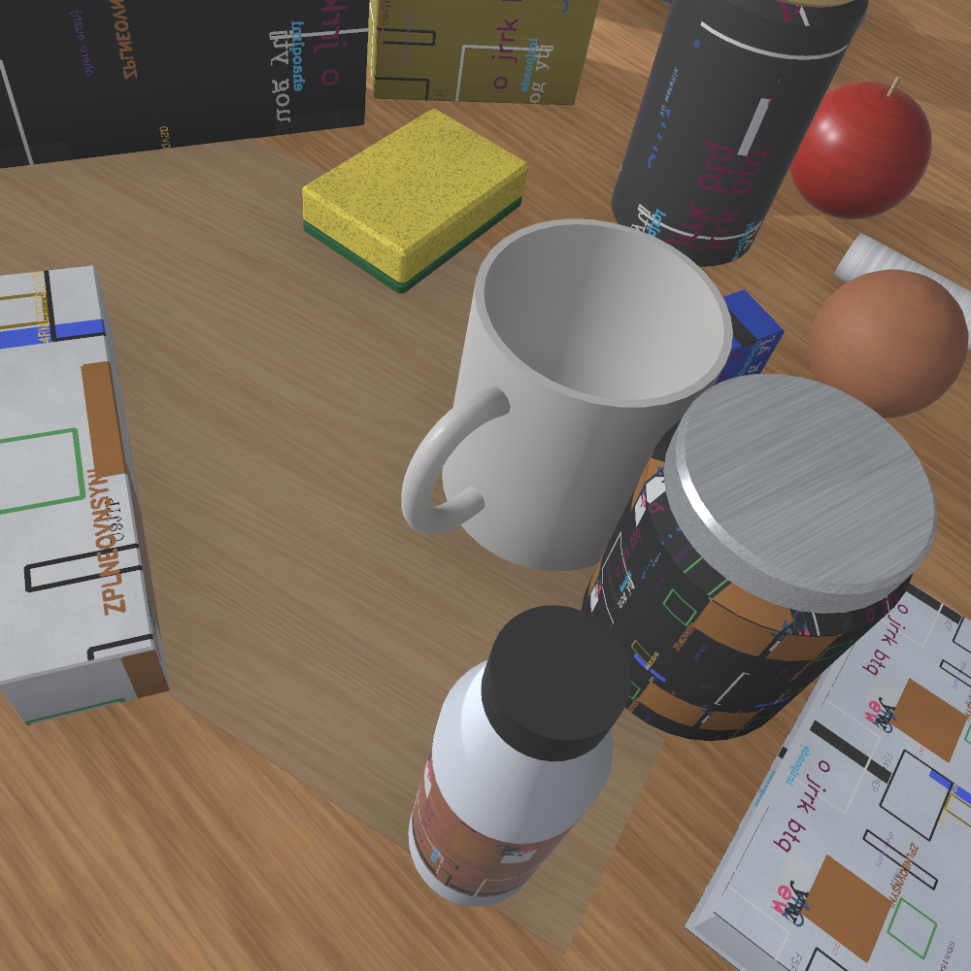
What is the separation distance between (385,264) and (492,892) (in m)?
0.277

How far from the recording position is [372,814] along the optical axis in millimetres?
295

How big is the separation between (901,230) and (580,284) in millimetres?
278

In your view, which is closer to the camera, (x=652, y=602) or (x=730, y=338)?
(x=652, y=602)

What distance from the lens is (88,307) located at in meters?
0.355

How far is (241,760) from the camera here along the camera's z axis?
0.983 ft

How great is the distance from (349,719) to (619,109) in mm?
412

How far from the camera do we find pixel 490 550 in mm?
358

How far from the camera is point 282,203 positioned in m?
0.458

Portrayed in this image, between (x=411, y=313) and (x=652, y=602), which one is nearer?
(x=652, y=602)

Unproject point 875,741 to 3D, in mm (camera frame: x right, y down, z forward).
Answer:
(132, 86, 306)

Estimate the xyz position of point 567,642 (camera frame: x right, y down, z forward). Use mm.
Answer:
(17, 33, 193)

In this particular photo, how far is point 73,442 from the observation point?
1.045 feet

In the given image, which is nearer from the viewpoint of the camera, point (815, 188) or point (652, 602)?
point (652, 602)

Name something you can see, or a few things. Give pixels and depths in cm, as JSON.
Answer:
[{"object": "bottle", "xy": [518, 754], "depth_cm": 19.5}, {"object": "jar", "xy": [758, 551], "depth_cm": 24.0}]

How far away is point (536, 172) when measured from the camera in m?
0.505

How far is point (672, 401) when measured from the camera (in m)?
0.280

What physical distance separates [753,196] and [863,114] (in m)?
0.090
